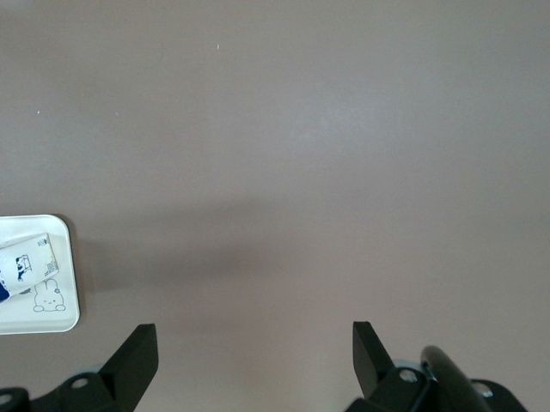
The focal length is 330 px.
Between the surface at (508, 366) and the surface at (446, 393), which is at greater depth?
surface at (508, 366)

camera to the surface at (308, 368) distance pls
Use millimetres.
626

nearer the camera? the surface at (194, 384) or the surface at (126, 41)
surface at (126, 41)

I'd like the distance from the camera to the surface at (95, 27). Use millimetres.
540

Estimate how far from the lens the surface at (207, 53) is. Use millimetres.
544

